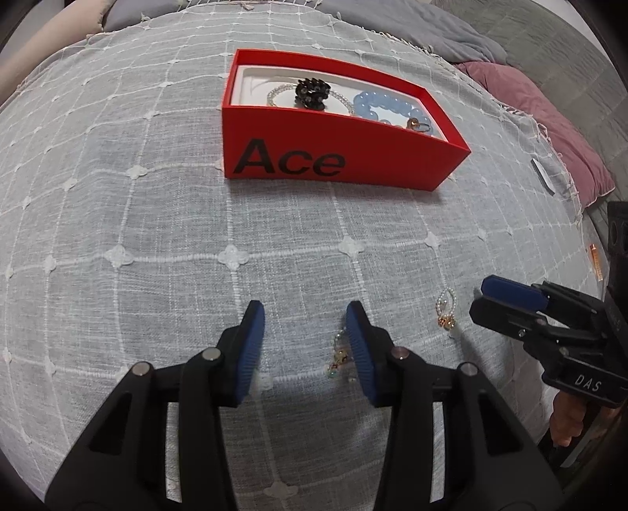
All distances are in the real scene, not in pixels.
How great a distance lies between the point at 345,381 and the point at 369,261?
7.4 centimetres

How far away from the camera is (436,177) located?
17.3 centimetres

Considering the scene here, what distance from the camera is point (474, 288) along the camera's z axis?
0.522 feet

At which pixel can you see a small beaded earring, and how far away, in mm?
(340, 357), 121 mm

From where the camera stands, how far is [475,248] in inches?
6.95

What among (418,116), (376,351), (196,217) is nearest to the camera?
(376,351)

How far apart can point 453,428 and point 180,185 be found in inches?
7.35

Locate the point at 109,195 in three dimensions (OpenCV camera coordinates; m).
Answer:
(-0.138, -0.037, 0.128)

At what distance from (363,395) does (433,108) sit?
0.779 ft

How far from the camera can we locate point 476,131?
29.4 centimetres

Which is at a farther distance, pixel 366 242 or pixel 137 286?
pixel 366 242

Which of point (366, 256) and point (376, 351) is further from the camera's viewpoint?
point (366, 256)

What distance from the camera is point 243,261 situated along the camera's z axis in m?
0.133

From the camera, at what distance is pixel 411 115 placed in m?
0.169

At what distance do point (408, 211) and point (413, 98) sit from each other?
11.8 cm

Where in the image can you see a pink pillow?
(550,130)

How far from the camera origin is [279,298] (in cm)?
12.9

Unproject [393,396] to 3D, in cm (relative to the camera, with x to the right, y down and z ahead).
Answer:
(2.8, 4.6, 6.1)

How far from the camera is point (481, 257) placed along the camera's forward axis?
0.570 feet
